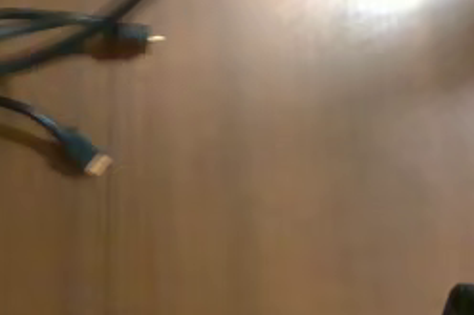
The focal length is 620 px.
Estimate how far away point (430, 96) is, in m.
0.371
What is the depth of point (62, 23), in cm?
36.6
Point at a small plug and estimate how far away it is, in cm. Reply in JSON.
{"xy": [86, 157], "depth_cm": 34.0}
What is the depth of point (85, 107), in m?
0.353
